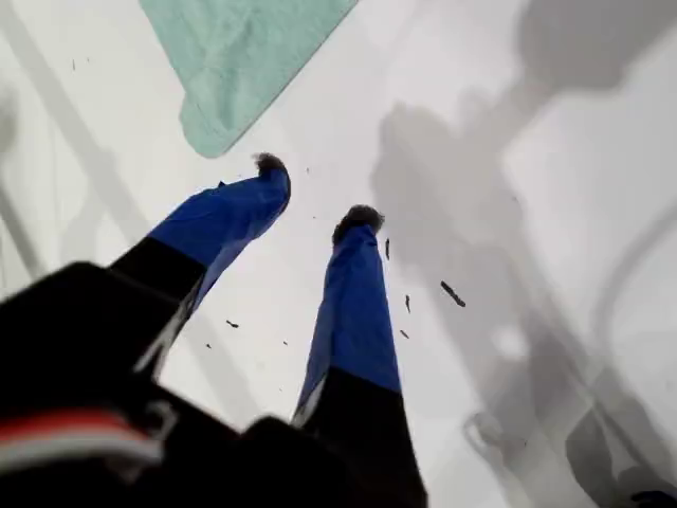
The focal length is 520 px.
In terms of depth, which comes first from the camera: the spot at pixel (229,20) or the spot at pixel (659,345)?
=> the spot at pixel (659,345)
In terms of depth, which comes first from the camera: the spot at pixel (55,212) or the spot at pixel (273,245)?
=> the spot at pixel (273,245)
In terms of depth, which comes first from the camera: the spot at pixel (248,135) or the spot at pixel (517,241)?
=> the spot at pixel (517,241)
